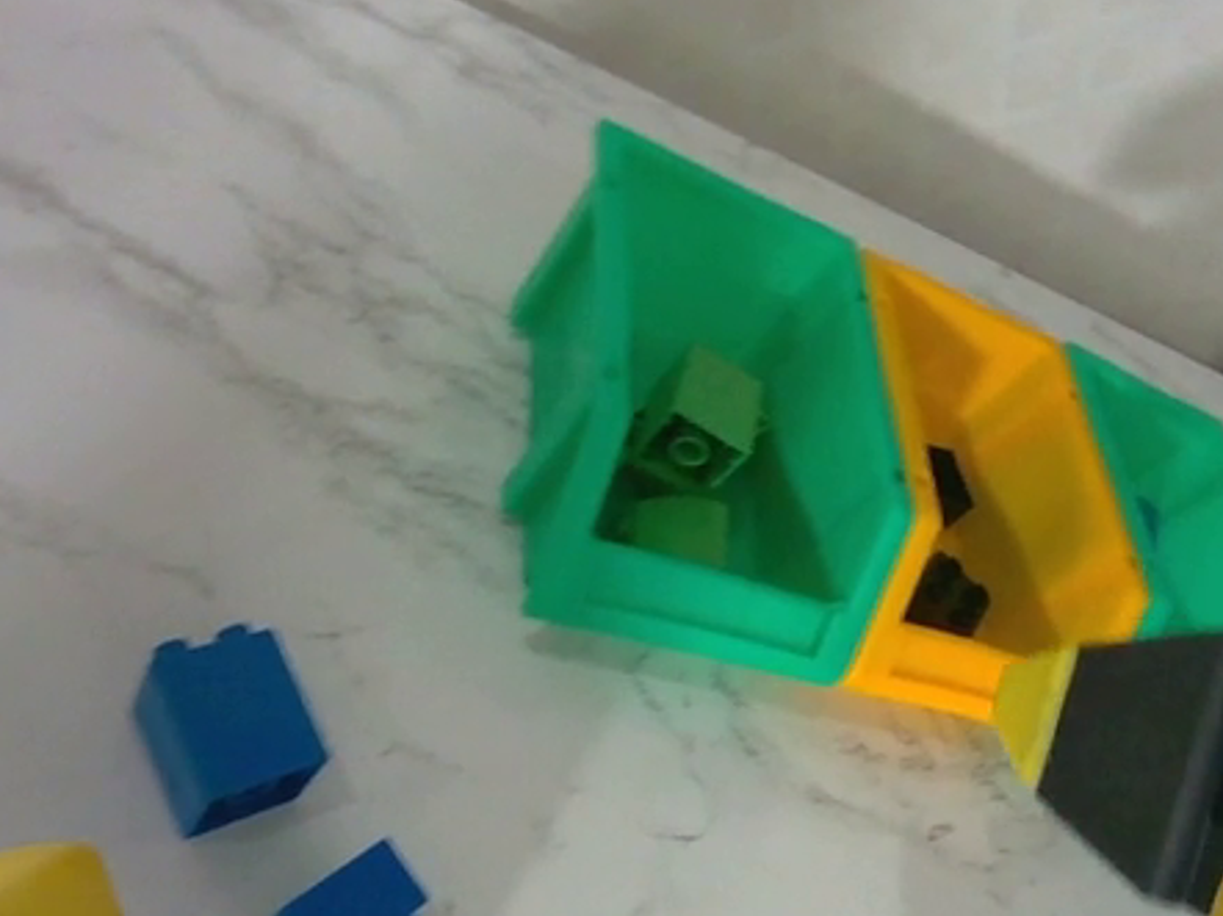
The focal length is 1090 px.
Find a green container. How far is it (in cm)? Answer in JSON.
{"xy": [601, 327], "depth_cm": 33.5}
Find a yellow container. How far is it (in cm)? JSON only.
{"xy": [1030, 466], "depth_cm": 48.3}
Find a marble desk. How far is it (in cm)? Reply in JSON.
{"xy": [48, 327], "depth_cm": 32.4}
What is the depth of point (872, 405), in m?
0.390
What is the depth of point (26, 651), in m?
0.275
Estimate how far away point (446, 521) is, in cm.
36.5
